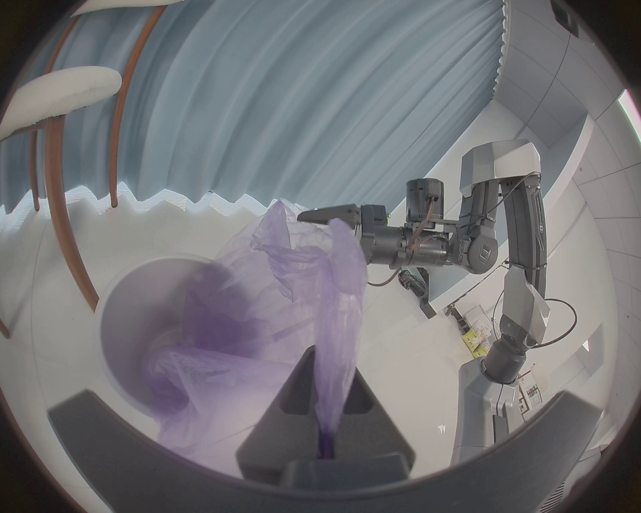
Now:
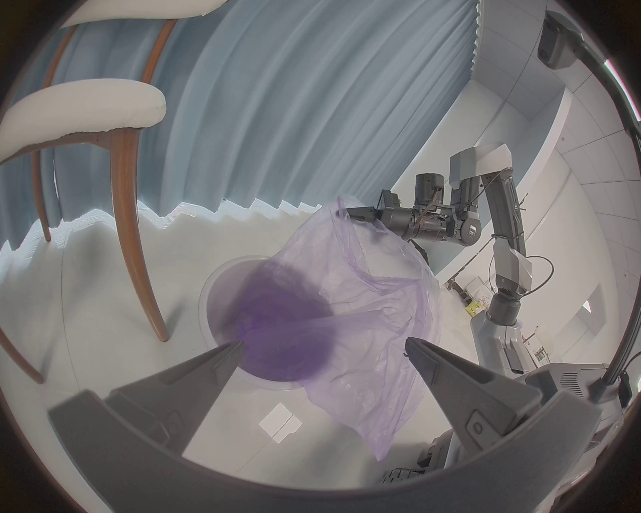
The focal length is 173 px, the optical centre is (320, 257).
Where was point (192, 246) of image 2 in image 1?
[163, 235]
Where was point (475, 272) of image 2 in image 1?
[477, 300]
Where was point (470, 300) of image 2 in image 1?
[468, 328]
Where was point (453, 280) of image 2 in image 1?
[452, 305]
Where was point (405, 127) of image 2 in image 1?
[419, 138]
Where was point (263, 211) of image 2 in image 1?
[252, 208]
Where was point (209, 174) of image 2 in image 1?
[192, 162]
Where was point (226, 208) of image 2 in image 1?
[210, 200]
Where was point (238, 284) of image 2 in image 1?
[170, 283]
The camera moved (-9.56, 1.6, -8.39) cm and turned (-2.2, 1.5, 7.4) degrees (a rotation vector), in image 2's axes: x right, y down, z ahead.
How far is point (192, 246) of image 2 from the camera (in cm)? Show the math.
In image 1: (163, 235)
Lens distortion: too large to triangulate
Estimated depth ~ 51.3 cm
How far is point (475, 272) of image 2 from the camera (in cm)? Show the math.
In image 1: (477, 300)
Lens distortion: too large to triangulate
Estimated depth ~ 196.3 cm
